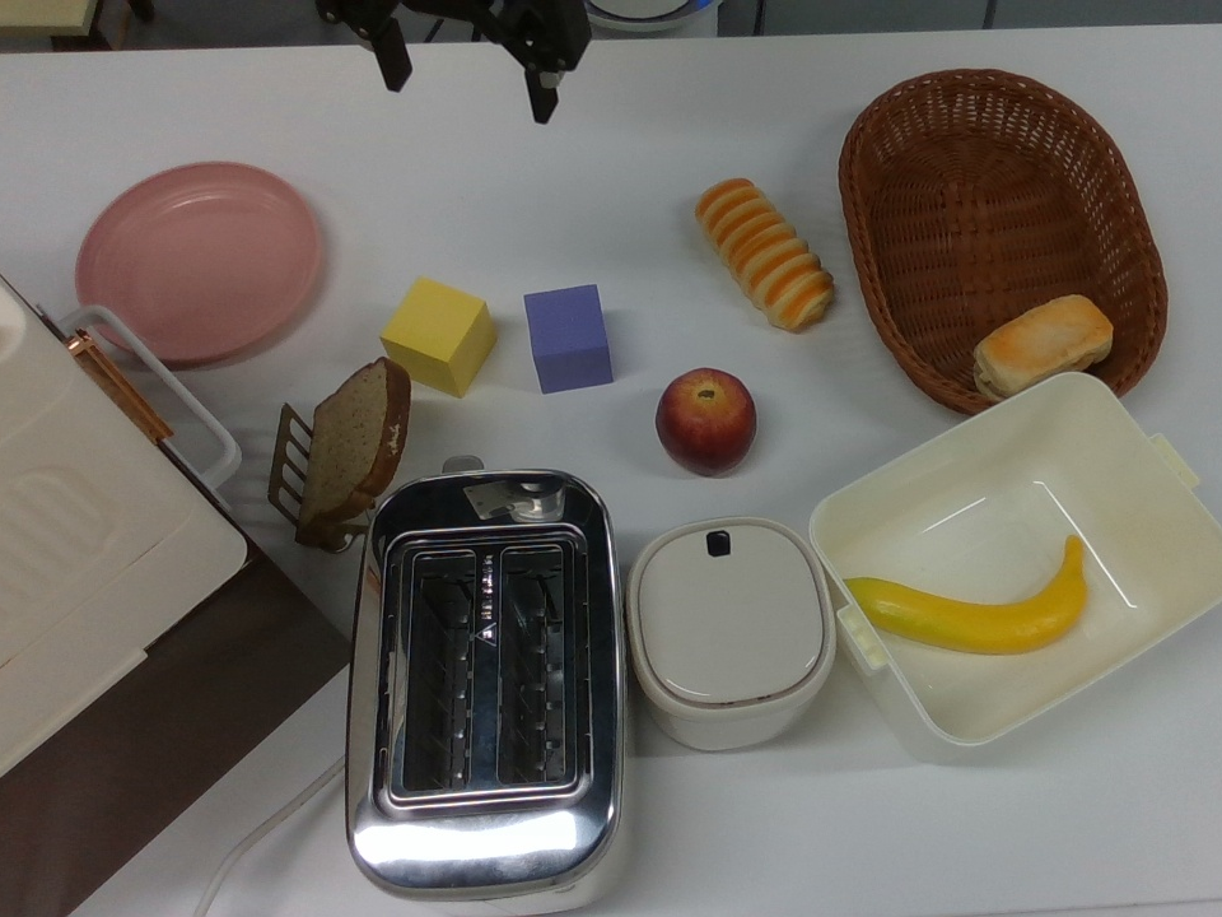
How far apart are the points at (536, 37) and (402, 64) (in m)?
0.095
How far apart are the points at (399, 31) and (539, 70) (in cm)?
10.0
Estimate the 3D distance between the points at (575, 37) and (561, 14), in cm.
2.6
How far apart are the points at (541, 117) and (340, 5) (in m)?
0.121
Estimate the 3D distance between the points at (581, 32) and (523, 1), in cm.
3.4
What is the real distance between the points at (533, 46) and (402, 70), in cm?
10.5
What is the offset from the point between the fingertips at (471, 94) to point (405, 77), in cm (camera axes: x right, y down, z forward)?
-4.1, -1.2, 0.6
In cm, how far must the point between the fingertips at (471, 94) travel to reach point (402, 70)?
4.4
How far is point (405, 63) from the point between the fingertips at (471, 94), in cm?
4.4
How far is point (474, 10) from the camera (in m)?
0.588
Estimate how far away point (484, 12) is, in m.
0.588
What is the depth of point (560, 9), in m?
0.582
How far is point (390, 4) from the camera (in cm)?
60.3
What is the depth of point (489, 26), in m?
0.594
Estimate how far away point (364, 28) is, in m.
0.629
